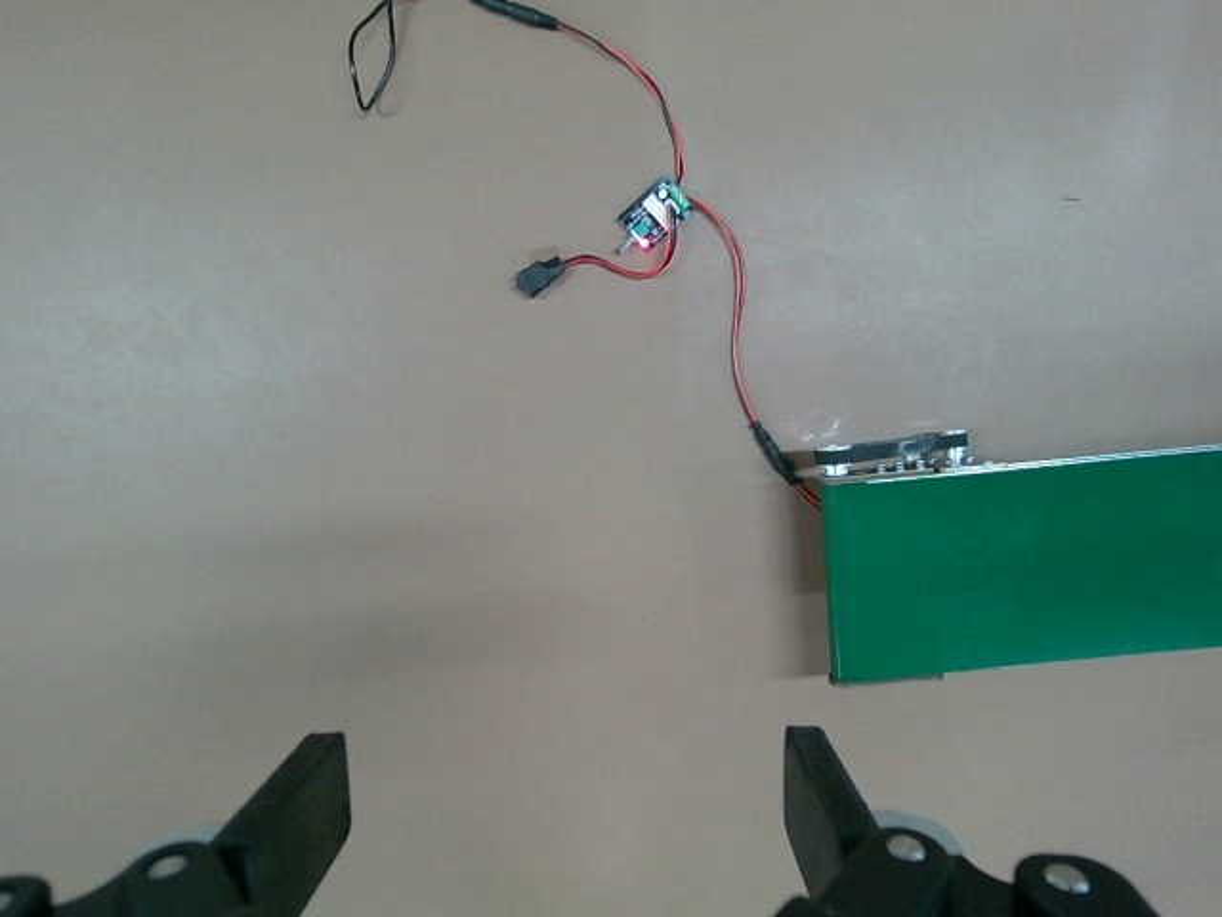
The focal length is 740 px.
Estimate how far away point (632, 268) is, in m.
0.578
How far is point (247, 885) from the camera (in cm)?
11.1
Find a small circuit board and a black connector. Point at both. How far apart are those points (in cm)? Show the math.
Small circuit board: at (663, 205), depth ≈ 56.2 cm
Black connector: at (541, 276), depth ≈ 56.7 cm
Gap across the image ≈ 10.7 cm
Depth gap = 56.7 - 56.2 = 0.5 cm
Straight-line distance = sqrt(gap across the image^2 + depth gap^2) = sqrt(10.7^2 + 0.5^2) = 10.7 cm
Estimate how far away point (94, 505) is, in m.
0.601
